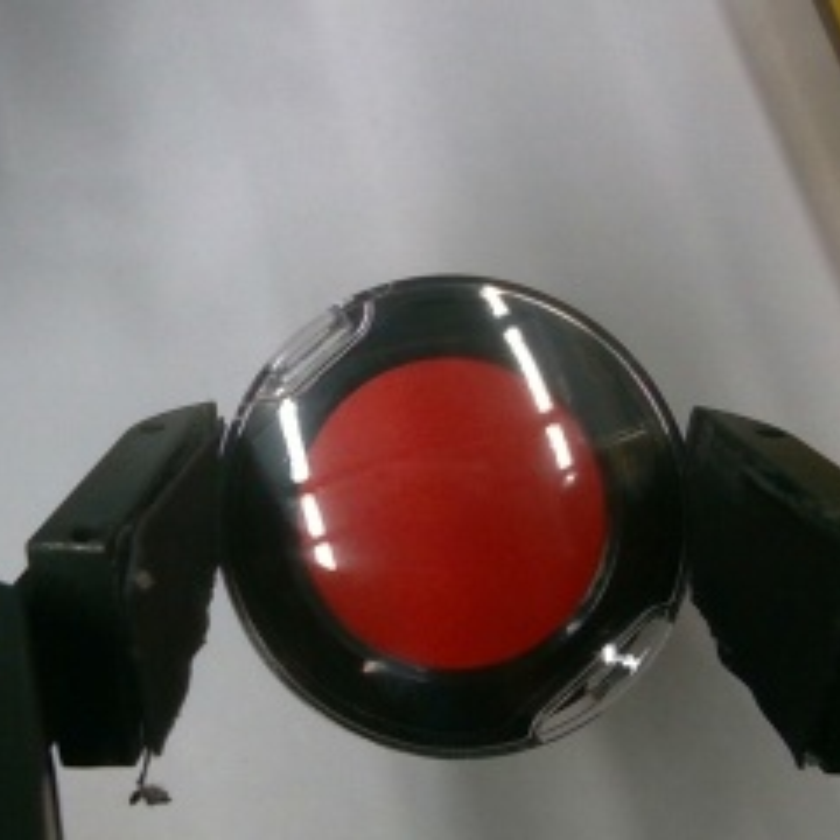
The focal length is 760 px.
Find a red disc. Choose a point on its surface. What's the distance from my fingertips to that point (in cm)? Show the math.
Where the fingertips would meet: pixel (433, 463), depth: about 11.2 cm
Red disc: pixel (449, 495), depth: about 8.4 cm
Forward = object depth - fingertip depth = 8.4 - 11.2 = -2.8 cm
Right of the fingertips: about 0.0 cm
Down from the fingertips: about 0.2 cm
Total distance = sqrt(forward^2 + right^2 + down^2) = sqrt((-2.8)^2 + 0.0^2 + 0.2^2) = 2.8 cm
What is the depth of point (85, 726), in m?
0.064
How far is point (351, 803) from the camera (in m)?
0.175
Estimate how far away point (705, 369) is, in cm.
19.8
